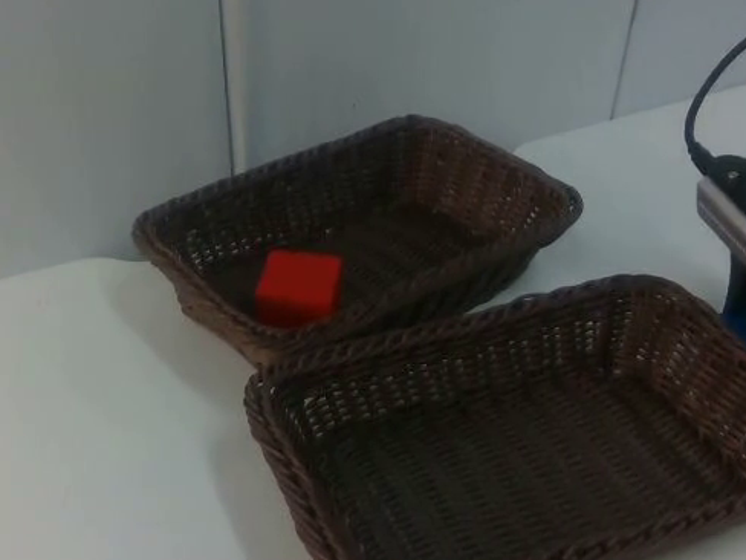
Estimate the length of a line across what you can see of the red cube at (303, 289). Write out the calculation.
Real size ≈ 5.2 cm
Edges: (257, 289), (338, 289)
Size in the image = 338 − 257 = 81 px
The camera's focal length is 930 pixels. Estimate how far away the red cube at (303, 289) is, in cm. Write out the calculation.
Depth = focal length × real size ÷ size in the image = 930 × 5.2 ÷ 81 = 59.7 cm
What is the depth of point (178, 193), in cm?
76.1
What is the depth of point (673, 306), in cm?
58.7
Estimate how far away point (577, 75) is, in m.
0.872
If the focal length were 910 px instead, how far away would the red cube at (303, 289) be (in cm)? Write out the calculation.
Depth = focal length × real size ÷ size in the image = 910 × 5.2 ÷ 81 = 58.4 cm
